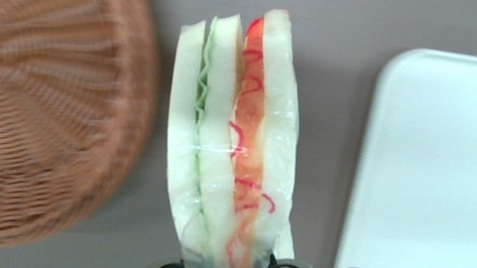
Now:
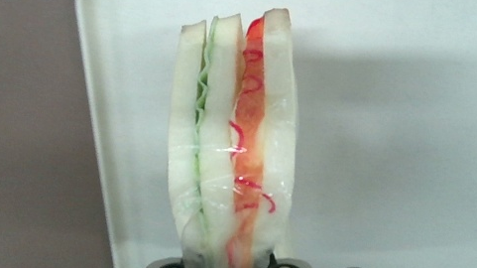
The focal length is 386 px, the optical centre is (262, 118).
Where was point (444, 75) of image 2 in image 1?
out of view
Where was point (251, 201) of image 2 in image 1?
moved
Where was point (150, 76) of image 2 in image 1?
[401, 134]
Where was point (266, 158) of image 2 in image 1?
moved
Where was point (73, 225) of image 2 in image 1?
[302, 235]
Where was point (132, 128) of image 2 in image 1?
[375, 168]
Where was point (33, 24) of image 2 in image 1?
[328, 85]
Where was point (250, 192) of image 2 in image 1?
moved
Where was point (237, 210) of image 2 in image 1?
moved
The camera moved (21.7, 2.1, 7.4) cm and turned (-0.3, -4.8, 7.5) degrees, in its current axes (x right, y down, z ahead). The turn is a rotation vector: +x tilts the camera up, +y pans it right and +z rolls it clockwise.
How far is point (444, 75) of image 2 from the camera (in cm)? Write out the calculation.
Match in image 1: out of view, so can't triangulate
Depth by eye ≈ 23.8 cm
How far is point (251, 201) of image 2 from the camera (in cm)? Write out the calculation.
Match in image 1: it moved, so can't triangulate
Depth by eye ≈ 13.2 cm
